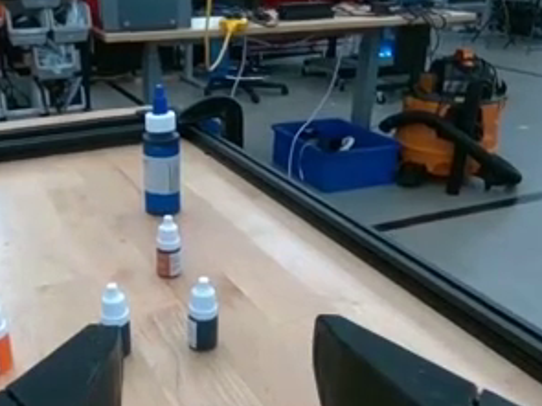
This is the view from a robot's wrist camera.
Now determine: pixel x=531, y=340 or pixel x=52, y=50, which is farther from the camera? pixel x=52, y=50
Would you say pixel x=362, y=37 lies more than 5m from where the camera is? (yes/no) No
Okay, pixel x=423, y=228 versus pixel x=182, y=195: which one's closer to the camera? pixel x=182, y=195
